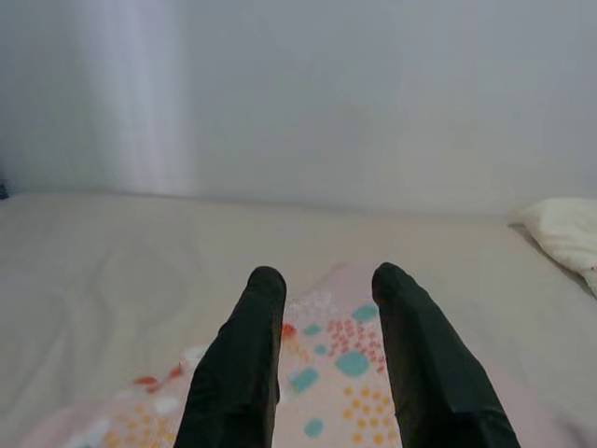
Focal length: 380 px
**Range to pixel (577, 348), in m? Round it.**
0.60m.

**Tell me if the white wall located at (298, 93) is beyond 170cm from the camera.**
No.

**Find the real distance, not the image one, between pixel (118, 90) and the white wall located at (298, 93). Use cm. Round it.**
40cm.

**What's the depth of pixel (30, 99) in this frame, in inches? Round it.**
33in.

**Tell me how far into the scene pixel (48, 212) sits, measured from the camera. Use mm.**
849mm.

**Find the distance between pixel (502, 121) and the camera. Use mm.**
843mm.

